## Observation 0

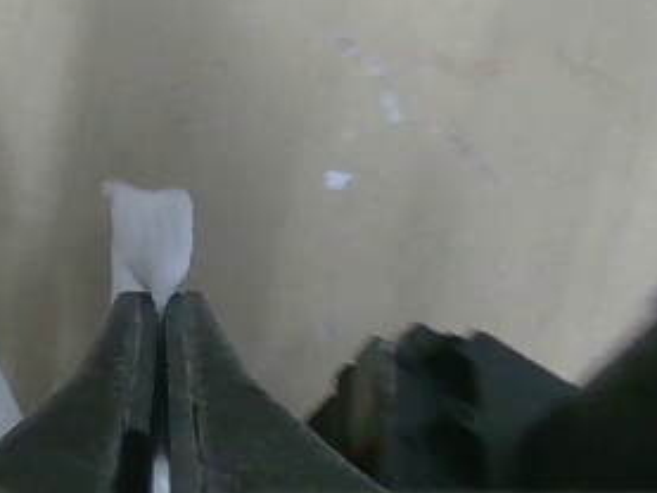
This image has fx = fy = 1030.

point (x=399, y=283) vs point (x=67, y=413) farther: point (x=399, y=283)
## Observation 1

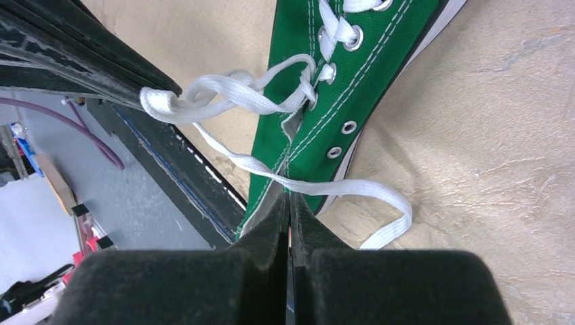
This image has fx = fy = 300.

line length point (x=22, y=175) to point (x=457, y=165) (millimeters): 1841
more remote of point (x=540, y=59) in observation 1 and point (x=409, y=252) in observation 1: point (x=540, y=59) in observation 1
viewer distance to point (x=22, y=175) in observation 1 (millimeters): 1382
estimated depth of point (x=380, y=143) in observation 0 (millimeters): 246
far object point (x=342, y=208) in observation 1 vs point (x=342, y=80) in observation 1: point (x=342, y=208) in observation 1
